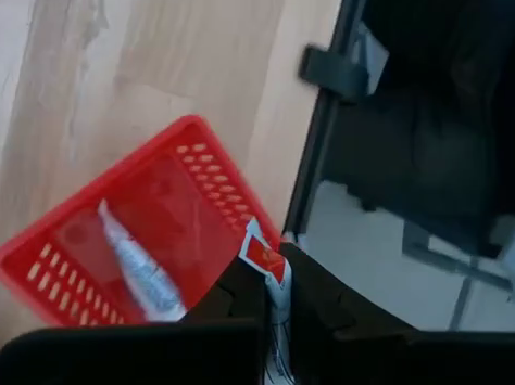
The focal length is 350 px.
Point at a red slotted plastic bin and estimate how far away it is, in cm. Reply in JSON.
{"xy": [177, 194], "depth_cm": 23.5}
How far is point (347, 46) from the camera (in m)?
0.278
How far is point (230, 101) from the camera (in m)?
0.244
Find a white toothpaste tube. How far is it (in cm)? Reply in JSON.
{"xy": [153, 289], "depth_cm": 20.8}
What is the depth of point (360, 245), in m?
1.096
